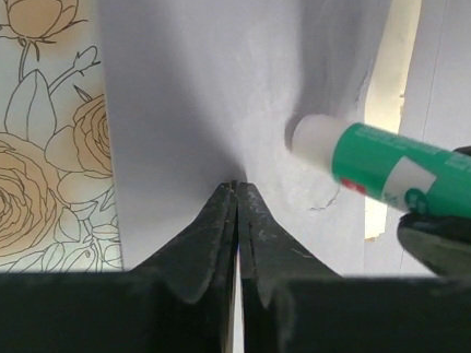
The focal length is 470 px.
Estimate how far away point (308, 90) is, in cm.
14.7
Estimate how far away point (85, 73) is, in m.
0.125
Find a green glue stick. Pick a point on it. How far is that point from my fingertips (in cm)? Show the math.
Where the fingertips would meet: at (236, 193), depth: about 14.9 cm
Green glue stick: at (430, 180), depth: about 11.3 cm
Forward = object depth - fingertip depth = 11.3 - 14.9 = -3.6 cm
Right of the fingertips: about 4.7 cm
Down from the fingertips: about -0.7 cm
Distance = sqrt(forward^2 + right^2 + down^2) = sqrt((-3.6)^2 + 4.7^2 + (-0.7)^2) = 6.0 cm
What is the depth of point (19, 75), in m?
0.120
